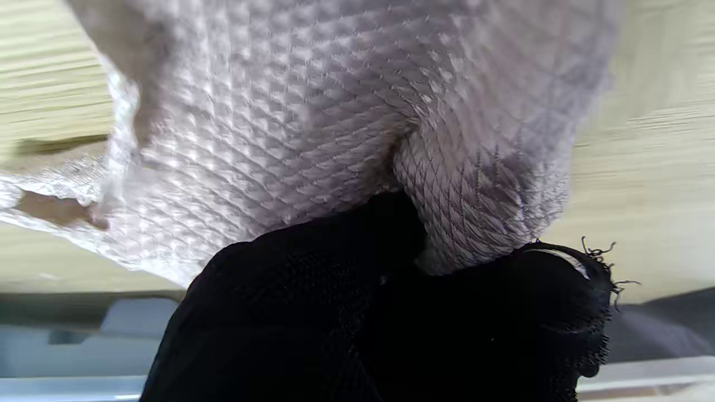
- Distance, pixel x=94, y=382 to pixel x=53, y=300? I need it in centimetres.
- 8.1 centimetres
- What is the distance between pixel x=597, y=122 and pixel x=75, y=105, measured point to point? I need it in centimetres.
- 14.2 centimetres
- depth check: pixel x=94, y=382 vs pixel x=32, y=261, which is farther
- pixel x=94, y=382
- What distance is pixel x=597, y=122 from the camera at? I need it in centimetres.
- 9.0 centimetres
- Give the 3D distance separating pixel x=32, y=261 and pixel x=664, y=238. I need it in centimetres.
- 37.5 centimetres
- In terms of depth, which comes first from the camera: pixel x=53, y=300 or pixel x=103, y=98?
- pixel x=103, y=98
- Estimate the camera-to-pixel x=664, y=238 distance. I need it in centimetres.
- 19.7 centimetres
